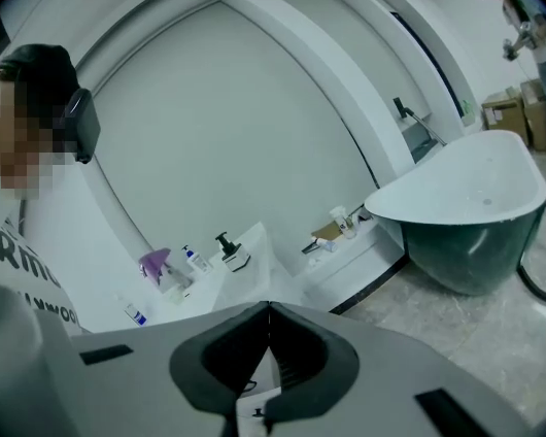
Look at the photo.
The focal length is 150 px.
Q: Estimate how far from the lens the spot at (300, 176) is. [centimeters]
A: I'd say 91.0 cm.
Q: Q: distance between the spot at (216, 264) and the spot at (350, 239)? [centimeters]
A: About 69.3 cm, straight-line.
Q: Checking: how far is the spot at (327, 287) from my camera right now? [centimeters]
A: 77.7 cm.
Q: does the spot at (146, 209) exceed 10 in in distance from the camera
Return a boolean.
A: true
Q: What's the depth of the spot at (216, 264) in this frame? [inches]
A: The depth is 28.3 in.
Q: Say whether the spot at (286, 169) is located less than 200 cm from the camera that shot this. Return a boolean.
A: true
